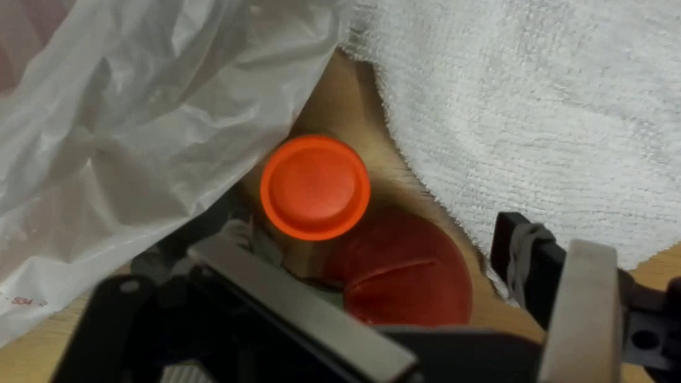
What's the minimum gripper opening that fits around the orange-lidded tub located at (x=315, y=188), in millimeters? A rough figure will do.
49 mm
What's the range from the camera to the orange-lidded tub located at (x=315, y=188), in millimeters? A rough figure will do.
206 mm
